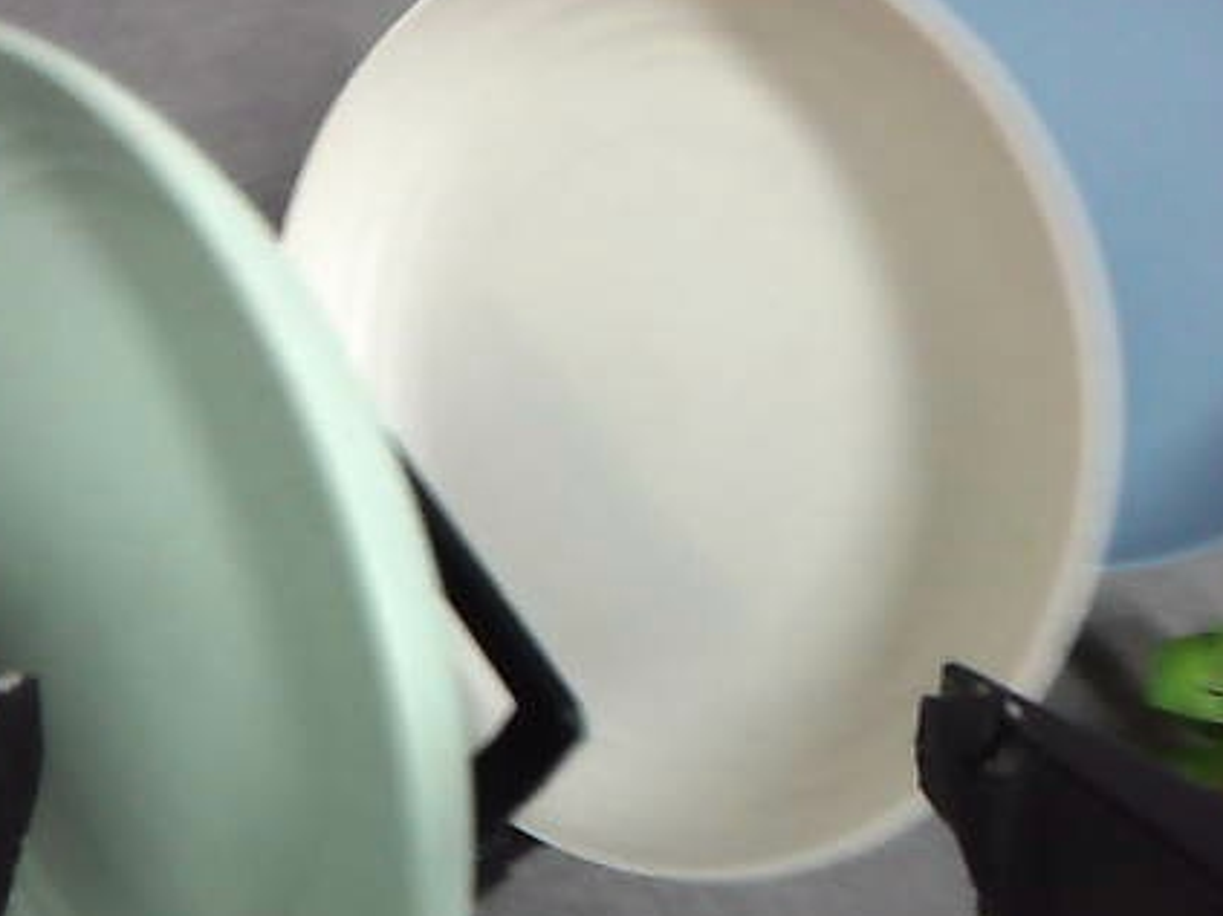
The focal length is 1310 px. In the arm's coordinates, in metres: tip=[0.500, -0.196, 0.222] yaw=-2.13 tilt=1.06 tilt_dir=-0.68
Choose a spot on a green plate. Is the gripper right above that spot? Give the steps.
Green plate: at (73, 449)
Where the gripper would land: (443, 816)
Error right in the picture ≈ -0.056 m
Error up in the picture ≈ 0.070 m
Picture right, in the arm's axes = (cos(yaw), sin(yaw)) = (cos(-2.13), sin(-2.13)) = (-0.531, -0.848)
Picture up, in the arm's axes = (-sin(yaw), cos(yaw)) = (0.848, -0.531)
Move = error right * picture right + error up * picture up = -0.056 * (-0.531, -0.848) + 0.070 * (0.848, -0.531) = (0.089, 0.010) m
Goal = tip + move = (0.500, -0.196) + (0.089, 0.010) = (0.589, -0.186) m
Distance to move = sqrt(0.089^2 + 0.010^2) = 0.090 m
Lined up (within 0.02 m)? 0.090 >= 0.02, so no
